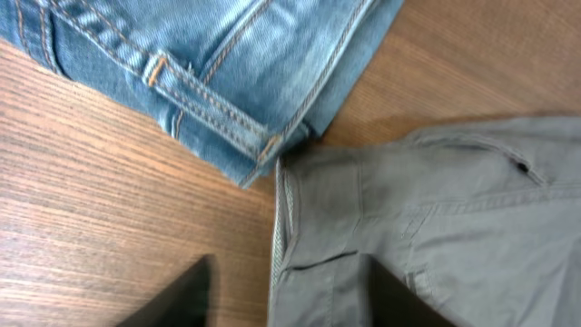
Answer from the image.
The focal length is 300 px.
Is it the spot at <30, 232> or the spot at <261, 115> that's farther from the camera?

spot at <30, 232>

For the spot at <215, 24> and the spot at <386, 217>, which is farther from the camera?

spot at <386, 217>

Given the spot at <523, 282> and the spot at <222, 90>, return the one closer to the camera.

spot at <222, 90>

how far away is the spot at <160, 65> from the camera in this shot
Report lengths in metres. Number only.

0.099

Estimate the distance that separates the spot at <215, 24> and the spot at <222, 90>. Report lengths in metres. Number only.

0.022

